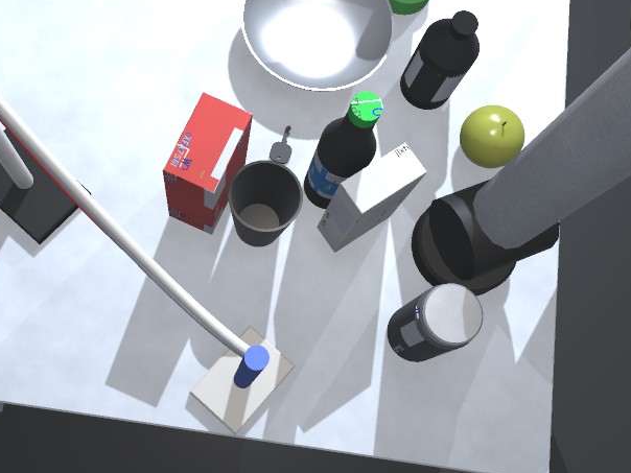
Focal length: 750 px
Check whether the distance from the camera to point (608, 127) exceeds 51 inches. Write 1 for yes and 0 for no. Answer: 0
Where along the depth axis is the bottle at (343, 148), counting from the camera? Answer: Looks like 30.1 inches.
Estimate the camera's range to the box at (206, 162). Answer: 29.4 inches.
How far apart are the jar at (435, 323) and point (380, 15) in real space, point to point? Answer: About 16.9 inches.
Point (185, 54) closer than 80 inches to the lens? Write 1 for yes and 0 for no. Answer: 1
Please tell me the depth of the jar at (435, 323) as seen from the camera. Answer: Maybe 29.5 inches.
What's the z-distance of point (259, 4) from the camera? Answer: Point (259, 4) sits about 37.7 inches away.
